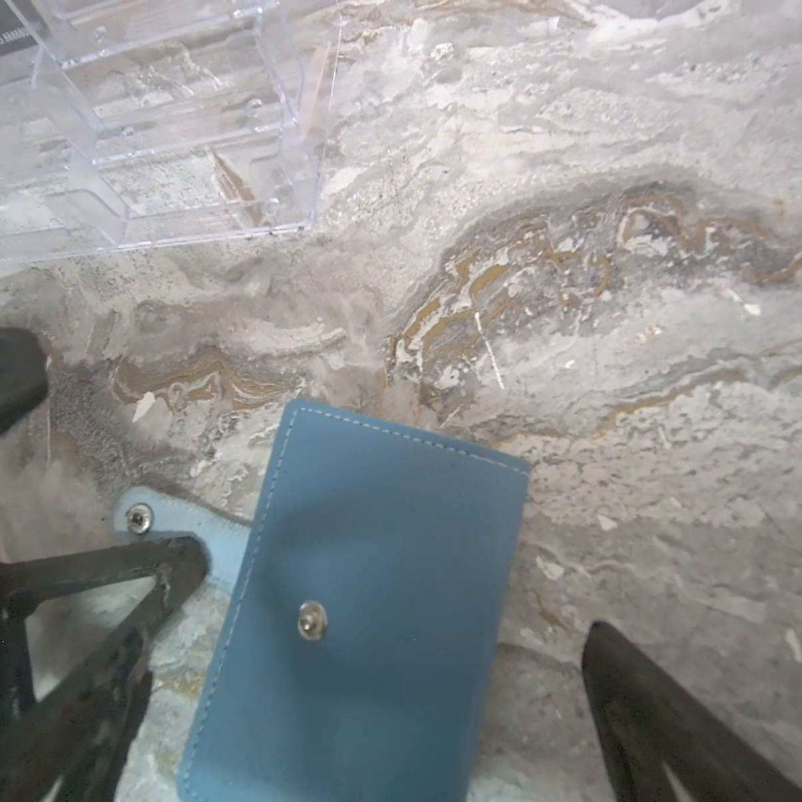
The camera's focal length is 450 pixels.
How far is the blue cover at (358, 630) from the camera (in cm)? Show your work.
Real size ≈ 6.8 cm
Edges: (233, 598), (490, 664)
Apparent size = √((490 − 233)² + (664 − 598)²) = 265 px
Distance = focal length × real size / apparent size = 450 × 6.8 / 265 = 11.5 cm
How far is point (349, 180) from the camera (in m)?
0.180
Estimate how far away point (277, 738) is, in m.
0.111
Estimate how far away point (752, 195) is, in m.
0.134
